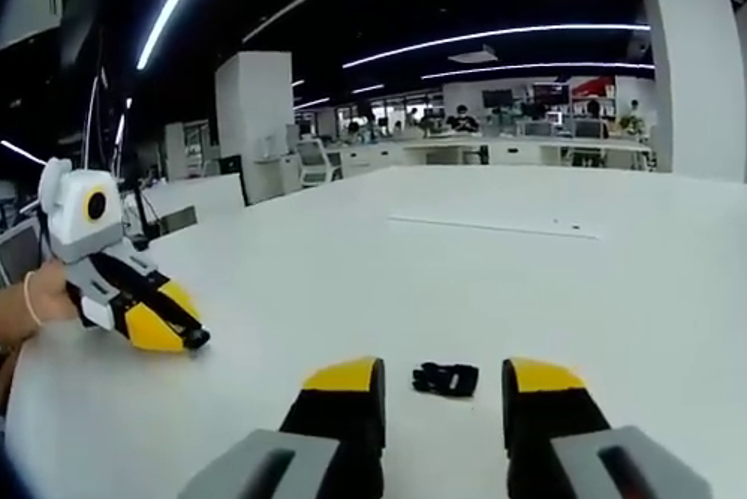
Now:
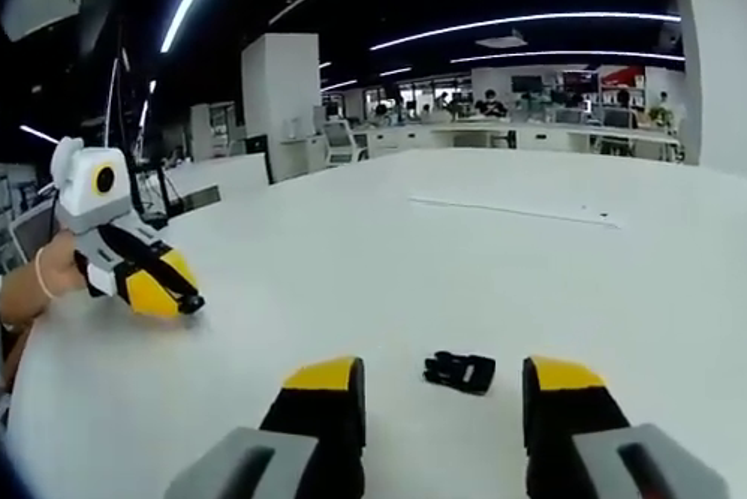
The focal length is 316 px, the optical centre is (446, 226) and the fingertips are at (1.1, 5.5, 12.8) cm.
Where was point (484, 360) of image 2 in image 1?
[468, 368]
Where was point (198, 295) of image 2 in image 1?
[201, 329]
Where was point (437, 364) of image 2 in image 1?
[425, 375]
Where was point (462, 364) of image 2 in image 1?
[448, 373]
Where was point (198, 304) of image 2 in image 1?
[203, 339]
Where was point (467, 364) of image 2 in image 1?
[453, 373]
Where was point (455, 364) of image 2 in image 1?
[441, 374]
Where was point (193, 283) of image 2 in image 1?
[196, 317]
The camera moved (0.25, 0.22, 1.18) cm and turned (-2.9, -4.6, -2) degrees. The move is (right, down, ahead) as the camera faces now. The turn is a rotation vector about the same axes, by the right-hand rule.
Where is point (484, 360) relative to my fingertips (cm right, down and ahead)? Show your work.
Same point in image 1: (468, 368)
Lens distortion: small
Corrected for the turn = (468, 368) rotated by (2.9, 4.6, 2) degrees = (488, 351)
Shift in y = 351 - 360 = -9 px, too small to triangulate
Depth by eye ≈ 13.6 cm
Right of the camera ≈ 1.7 cm
Down from the camera ≈ 6.2 cm
From the fingertips = (right, down, depth) - fingertips = (1.7, 6.2, 13.6) - (1.1, 5.5, 12.8) = (0.6, 0.7, 0.8) cm
Would the fingertips close on that exact spot? maybe
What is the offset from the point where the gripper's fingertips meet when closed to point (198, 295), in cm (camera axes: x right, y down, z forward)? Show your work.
Same point in image 1: (201, 329)
Lens distortion: too large to triangulate
Depth by eye ≈ 17.3 cm
Right of the camera ≈ -18.1 cm
Down from the camera ≈ 5.0 cm
From the fingertips = (right, down, depth) - fingertips = (-18.1, 5.0, 17.3) - (1.1, 5.5, 12.8) = (-19.2, -0.5, 4.5) cm
Would the fingertips close on that exact spot? no
